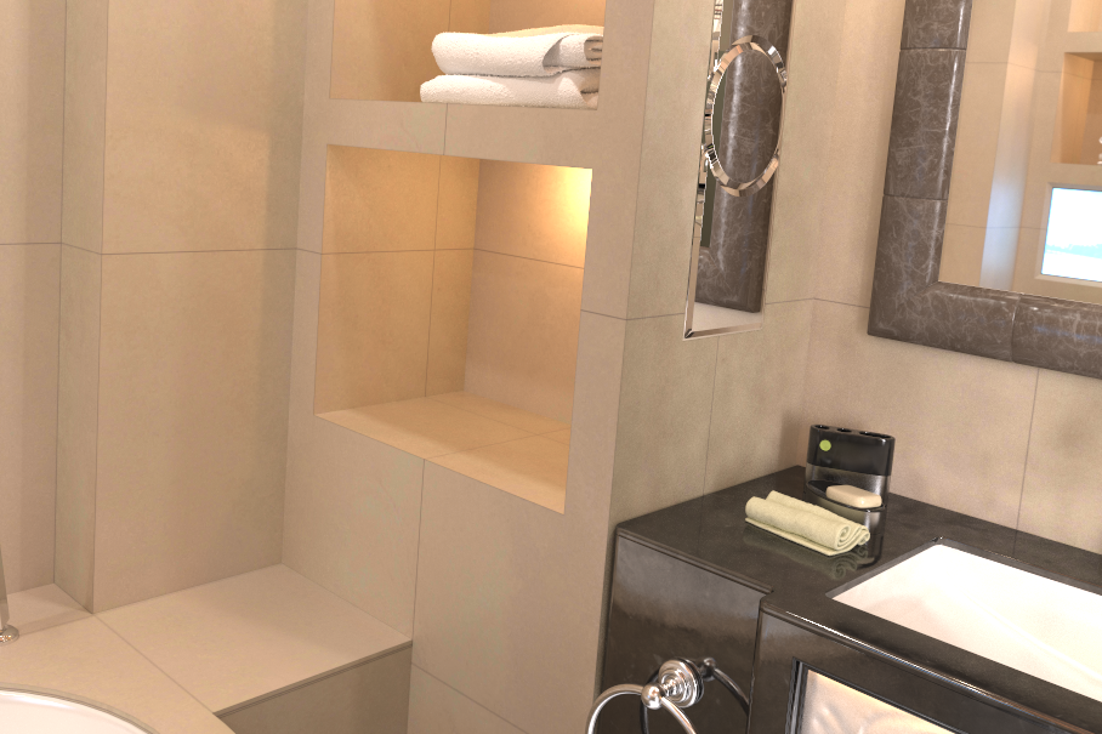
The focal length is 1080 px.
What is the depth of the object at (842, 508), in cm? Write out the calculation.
Endpoints: (807, 481), (885, 519)
True size ≈ 12.5 cm
Apparent size = √((885 − 807)² + (519 − 481)²) = 87 px
Distance = focal length × true size ÷ apparent size = 1080 × 12.5 ÷ 87 = 155.2 cm
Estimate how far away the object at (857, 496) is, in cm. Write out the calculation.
Endpoints: (826, 488), (880, 506)
True size ≈ 8.2 cm
Apparent size = √((880 − 826)² + (506 − 488)²) = 57 px
Distance = focal length × true size ÷ apparent size = 1080 × 8.2 ÷ 57 = 155.4 cm
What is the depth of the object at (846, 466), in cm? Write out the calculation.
Endpoints: (806, 458), (891, 470)
True size ≈ 13.0 cm
Apparent size = √((891 − 806)² + (470 − 458)²) = 86 px
Distance = focal length × true size ÷ apparent size = 1080 × 13.0 ÷ 86 = 163.3 cm
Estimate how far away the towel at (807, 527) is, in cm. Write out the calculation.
Endpoints: (747, 501), (861, 545)
True size ≈ 16.8 cm
Apparent size = √((861 − 747)² + (545 − 501)²) = 122 px
Distance = focal length × true size ÷ apparent size = 1080 × 16.8 ÷ 122 = 148.7 cm
